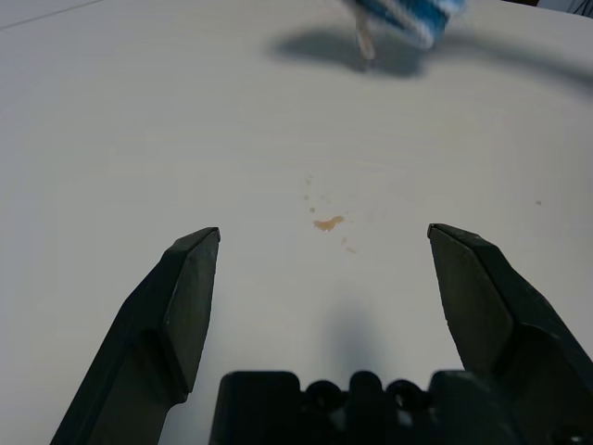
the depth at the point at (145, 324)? About 7.8 centimetres.
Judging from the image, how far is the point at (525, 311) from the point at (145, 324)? About 8.2 centimetres.
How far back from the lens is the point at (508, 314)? About 7.9 centimetres.
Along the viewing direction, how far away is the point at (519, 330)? About 7.6 centimetres.
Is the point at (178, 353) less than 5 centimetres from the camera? No.
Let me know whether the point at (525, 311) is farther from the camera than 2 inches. Yes.
